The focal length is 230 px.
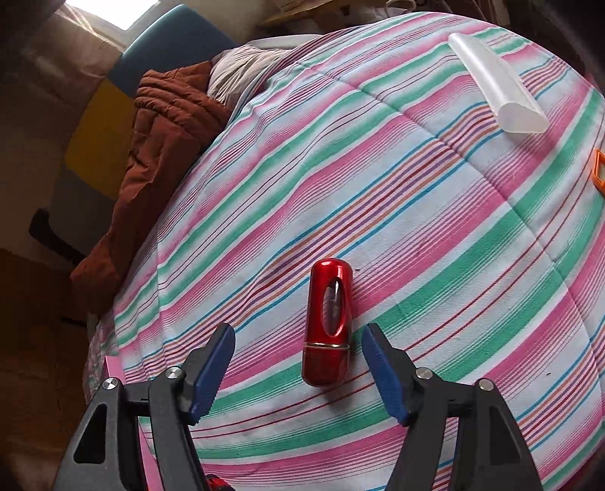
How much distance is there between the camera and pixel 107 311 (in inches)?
15.59

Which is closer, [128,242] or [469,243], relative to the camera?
[469,243]

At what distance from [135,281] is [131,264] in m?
0.054

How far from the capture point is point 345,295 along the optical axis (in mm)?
121

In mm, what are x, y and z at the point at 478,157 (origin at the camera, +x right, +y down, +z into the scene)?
(125, -73, 111)

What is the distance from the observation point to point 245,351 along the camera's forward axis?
16.8cm

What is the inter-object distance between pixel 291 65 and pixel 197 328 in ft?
1.243

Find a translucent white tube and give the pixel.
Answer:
(499, 87)

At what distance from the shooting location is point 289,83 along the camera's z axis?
0.244 metres

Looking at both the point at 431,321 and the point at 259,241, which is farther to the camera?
the point at 259,241

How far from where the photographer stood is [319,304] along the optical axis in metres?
0.122

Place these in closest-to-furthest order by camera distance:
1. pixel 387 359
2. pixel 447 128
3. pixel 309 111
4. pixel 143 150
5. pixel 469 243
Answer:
pixel 387 359, pixel 469 243, pixel 447 128, pixel 309 111, pixel 143 150

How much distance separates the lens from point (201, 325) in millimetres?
204

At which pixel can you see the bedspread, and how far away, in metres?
(435, 227), 0.121 metres

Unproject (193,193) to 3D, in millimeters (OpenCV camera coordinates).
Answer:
(-141, -94, 282)

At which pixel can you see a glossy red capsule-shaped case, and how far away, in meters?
(328,321), 0.118 meters

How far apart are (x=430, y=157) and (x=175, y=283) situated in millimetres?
281

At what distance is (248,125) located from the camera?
260 mm

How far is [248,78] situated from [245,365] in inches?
16.89

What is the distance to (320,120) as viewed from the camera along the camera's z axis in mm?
196
